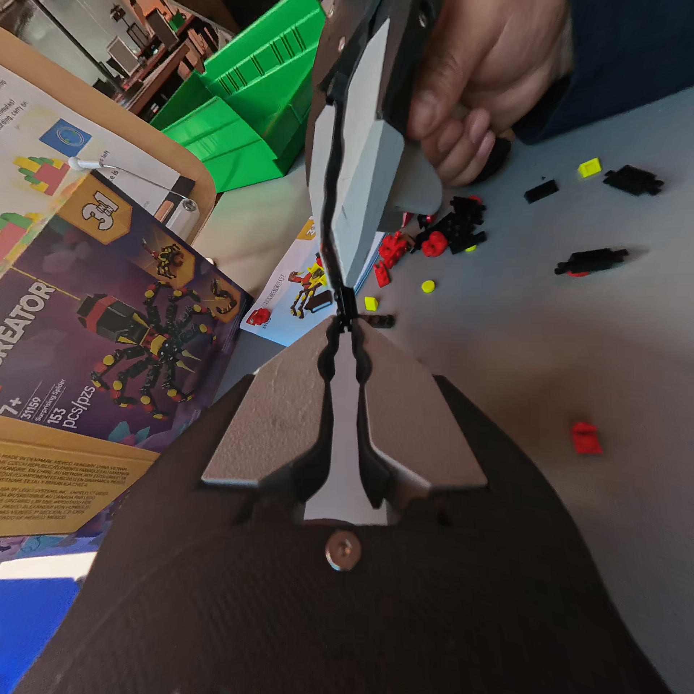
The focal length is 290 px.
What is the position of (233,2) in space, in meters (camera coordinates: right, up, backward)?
(-0.241, 0.731, -0.619)

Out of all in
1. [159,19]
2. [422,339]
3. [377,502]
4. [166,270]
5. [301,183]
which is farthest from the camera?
[159,19]

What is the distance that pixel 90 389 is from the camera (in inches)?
6.88

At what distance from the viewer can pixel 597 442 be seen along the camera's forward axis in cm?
11.5

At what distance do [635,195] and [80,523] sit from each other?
36.2 cm

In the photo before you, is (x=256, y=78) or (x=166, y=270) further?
(x=256, y=78)

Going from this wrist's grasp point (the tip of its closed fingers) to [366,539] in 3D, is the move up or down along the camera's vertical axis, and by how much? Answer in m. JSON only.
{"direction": "down", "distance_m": 0.049}

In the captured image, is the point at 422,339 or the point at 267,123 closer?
the point at 422,339

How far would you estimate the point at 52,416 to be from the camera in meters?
0.161

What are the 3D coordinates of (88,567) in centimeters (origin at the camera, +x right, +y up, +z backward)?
(-20.1, -17.2, -22.7)

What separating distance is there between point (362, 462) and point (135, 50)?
7.124 meters

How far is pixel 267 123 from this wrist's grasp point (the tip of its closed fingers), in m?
0.545

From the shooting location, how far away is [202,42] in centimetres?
427.7

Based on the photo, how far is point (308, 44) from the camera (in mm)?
404

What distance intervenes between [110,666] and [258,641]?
0.019 meters

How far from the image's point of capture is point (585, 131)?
0.189 metres

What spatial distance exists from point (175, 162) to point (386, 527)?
38.2cm

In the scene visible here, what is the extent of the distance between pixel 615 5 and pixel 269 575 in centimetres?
27.1

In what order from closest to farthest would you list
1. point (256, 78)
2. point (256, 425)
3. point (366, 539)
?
point (366, 539)
point (256, 425)
point (256, 78)

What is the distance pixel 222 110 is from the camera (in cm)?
30.9

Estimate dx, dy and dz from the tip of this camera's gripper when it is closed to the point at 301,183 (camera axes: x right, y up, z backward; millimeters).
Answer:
(-54, 182, -197)

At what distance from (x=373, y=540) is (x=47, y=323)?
0.206m

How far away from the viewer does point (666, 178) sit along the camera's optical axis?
0.151 metres

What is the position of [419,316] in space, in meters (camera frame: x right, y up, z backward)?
(0.046, 0.020, -0.186)

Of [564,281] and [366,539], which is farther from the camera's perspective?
[564,281]

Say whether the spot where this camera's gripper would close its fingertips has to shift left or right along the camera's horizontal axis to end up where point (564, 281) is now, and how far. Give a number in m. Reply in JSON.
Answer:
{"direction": "right", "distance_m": 0.114}

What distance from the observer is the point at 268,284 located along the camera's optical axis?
28.0cm
